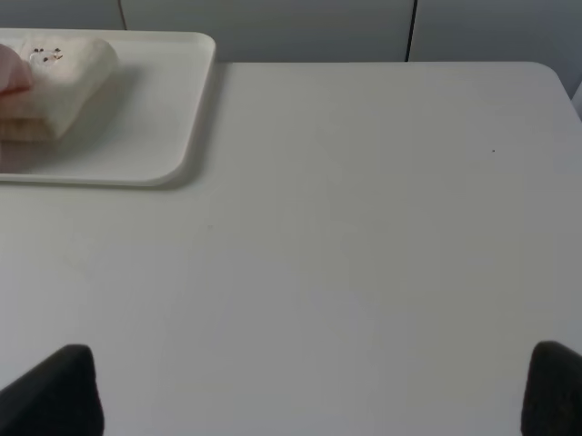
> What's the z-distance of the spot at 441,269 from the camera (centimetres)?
42.0 centimetres
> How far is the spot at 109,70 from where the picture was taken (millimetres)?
561 millimetres
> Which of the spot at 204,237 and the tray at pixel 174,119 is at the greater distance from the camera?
the tray at pixel 174,119
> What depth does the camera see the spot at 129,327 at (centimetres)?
38.6 centimetres
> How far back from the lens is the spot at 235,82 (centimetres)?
58.8 centimetres
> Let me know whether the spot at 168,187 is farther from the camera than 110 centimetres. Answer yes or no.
no
